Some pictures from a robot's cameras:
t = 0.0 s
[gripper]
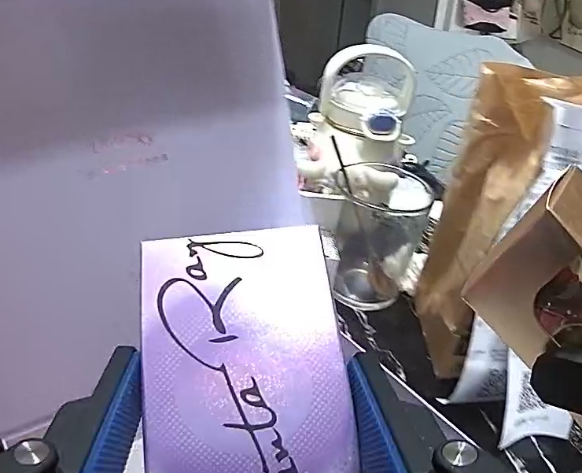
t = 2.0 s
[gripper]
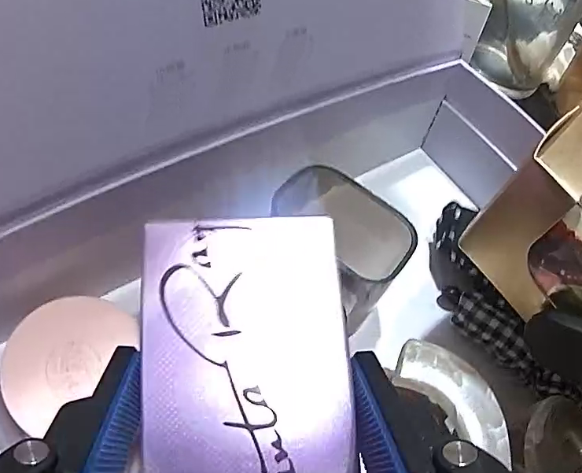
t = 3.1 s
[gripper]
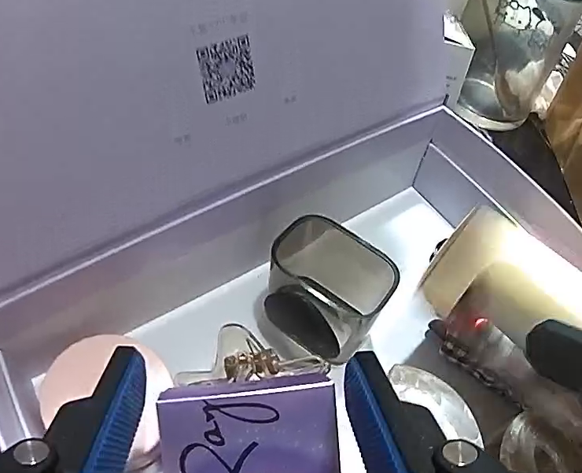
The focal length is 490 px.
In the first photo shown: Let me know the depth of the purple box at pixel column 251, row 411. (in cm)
10.5 centimetres
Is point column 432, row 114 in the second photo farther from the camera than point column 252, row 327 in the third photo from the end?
Yes
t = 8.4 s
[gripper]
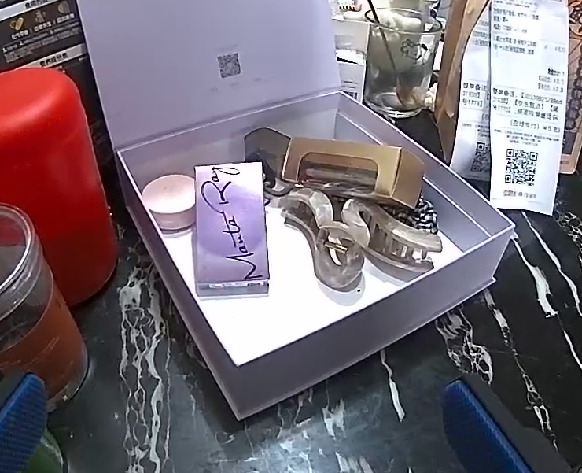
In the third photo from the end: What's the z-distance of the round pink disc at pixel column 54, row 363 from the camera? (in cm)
12.7 centimetres
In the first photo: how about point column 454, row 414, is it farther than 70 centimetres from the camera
No
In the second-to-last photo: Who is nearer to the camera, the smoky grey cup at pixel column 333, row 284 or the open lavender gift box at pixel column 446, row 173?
The smoky grey cup
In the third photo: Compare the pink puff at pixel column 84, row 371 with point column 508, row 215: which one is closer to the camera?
The pink puff at pixel column 84, row 371
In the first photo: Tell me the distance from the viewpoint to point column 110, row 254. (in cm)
23.3 centimetres
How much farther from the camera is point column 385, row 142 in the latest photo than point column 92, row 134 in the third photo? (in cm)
28.8 centimetres
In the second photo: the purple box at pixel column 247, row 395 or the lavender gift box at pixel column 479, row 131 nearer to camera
The purple box
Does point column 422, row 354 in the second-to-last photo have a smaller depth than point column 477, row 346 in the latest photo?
Yes
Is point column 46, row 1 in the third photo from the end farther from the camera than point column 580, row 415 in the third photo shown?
No
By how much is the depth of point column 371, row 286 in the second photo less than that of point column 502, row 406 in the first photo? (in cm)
20.2 centimetres
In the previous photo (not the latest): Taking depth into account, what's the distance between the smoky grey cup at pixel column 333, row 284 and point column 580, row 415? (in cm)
9.6 centimetres
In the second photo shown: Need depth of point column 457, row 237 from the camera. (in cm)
18.2 centimetres
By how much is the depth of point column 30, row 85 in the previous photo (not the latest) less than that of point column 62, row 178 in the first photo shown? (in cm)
10.0 centimetres
